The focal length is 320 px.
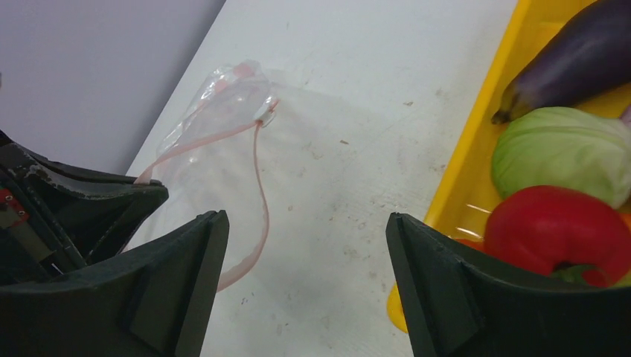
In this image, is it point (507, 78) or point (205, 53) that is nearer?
point (507, 78)

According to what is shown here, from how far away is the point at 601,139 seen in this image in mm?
225

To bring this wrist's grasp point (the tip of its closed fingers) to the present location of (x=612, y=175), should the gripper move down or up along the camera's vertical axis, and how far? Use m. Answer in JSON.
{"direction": "up", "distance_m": 0.020}

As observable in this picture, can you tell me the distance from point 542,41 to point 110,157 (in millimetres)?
681

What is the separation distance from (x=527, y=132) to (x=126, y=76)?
60.7 cm

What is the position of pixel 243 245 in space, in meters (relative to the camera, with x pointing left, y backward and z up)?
(0.093, -0.435, -0.090)

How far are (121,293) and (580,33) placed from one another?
0.371 m

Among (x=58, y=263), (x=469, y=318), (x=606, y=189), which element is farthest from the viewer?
(x=606, y=189)

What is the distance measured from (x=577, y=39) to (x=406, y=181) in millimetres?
196

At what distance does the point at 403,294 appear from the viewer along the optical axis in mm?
127

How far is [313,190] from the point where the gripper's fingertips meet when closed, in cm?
26.6

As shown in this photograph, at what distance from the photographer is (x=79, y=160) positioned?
1.809ft

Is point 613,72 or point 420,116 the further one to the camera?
point 420,116

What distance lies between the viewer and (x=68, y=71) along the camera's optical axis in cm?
49.6

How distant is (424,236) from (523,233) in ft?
0.452

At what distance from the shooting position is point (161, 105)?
0.633 meters

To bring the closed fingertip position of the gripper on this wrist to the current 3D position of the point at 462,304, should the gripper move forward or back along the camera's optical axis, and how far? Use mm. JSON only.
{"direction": "back", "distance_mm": 70}

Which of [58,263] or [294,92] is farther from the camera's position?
[294,92]

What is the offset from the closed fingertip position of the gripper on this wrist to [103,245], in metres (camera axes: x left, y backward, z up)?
(0.134, -0.059, -0.026)

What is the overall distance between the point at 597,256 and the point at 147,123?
67.4 cm

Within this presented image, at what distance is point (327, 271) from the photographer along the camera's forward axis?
372mm

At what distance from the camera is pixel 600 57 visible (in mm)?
266

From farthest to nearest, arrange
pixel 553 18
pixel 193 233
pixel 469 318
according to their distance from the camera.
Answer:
pixel 553 18 → pixel 193 233 → pixel 469 318

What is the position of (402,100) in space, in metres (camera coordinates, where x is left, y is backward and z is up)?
(-0.112, -0.403, 0.097)

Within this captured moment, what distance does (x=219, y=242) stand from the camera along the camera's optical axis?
0.141 meters

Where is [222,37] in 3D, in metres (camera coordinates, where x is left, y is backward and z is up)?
(0.173, -0.611, 0.267)

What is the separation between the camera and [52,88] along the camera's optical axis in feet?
1.599
